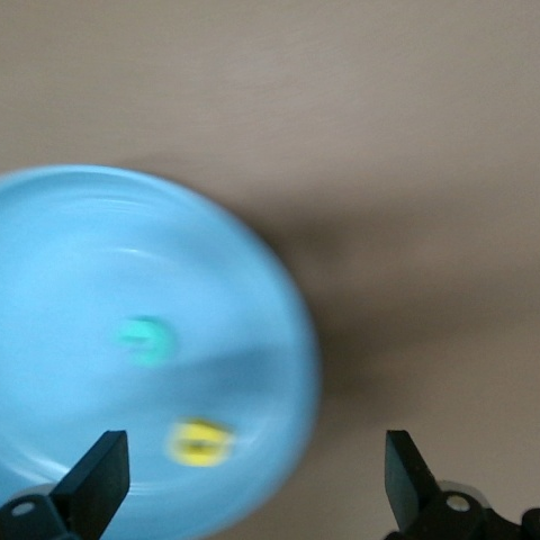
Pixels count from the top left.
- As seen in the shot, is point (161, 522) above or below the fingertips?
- below
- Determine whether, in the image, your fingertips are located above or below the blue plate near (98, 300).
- below
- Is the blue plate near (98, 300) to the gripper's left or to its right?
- left
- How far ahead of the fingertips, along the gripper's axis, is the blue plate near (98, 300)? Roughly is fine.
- 6 cm
